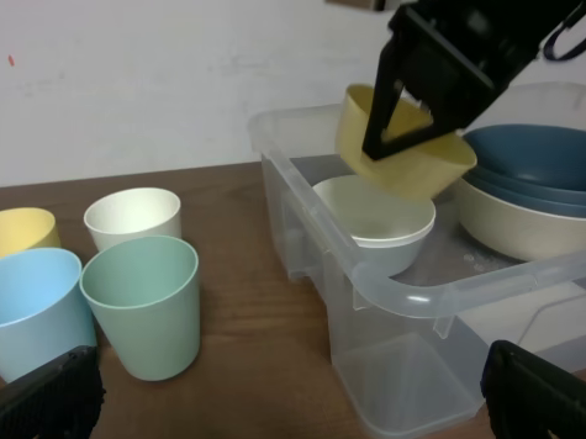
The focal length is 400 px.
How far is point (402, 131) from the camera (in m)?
0.289
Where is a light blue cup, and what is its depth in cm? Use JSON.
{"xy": [19, 290], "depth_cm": 28.7}
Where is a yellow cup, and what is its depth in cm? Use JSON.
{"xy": [14, 229], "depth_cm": 33.7}
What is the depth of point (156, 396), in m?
0.278
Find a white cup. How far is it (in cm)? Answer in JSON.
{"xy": [137, 213], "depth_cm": 36.6}
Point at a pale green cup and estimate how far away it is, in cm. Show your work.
Pixel: (140, 276)
Opposite edges: (124, 243), (186, 366)
Apparent size = √((186 − 124)² + (366 − 243)²) = 138 px
Actual size ≈ 10.1 cm
Distance from the camera = focal length × actual size ÷ apparent size = 400 × 10.1 ÷ 138 = 29.3 cm
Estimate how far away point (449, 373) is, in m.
0.211
